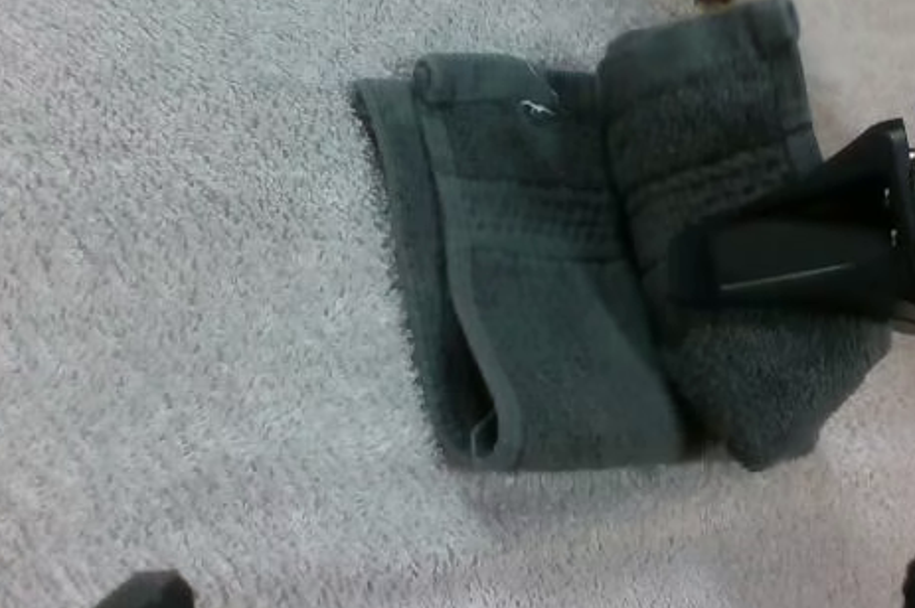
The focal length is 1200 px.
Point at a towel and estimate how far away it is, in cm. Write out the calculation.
Location: (542, 186)
Edges: (590, 75), (676, 458)
Span in the image = sqrt((676 - 590)^2 + (458 - 75)^2) = 393 px
Physical span ≈ 13.3 cm
Distance = focal length * physical span / span in the image = 1200 * 13.3 / 393 = 40.6 cm
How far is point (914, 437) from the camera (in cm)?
49.0
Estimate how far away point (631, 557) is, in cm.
37.9
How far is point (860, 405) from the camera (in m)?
0.473
